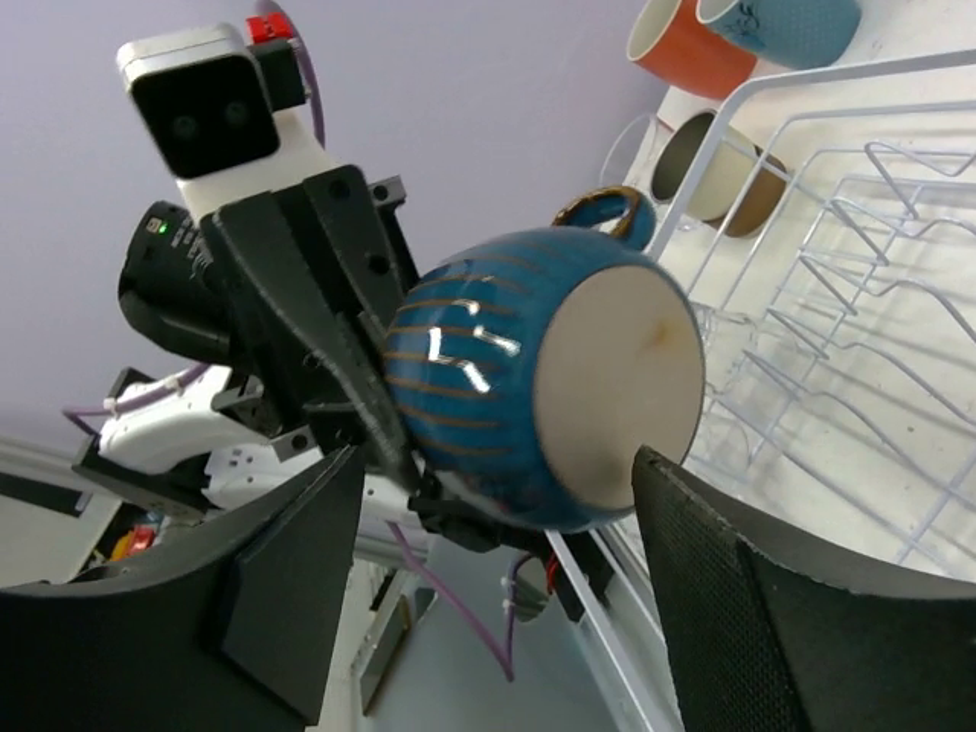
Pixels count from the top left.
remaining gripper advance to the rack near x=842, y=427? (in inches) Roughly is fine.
5in

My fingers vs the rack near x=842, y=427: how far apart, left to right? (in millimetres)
203mm right

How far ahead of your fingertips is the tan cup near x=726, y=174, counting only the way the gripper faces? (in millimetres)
311mm

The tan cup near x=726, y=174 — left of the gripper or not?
No

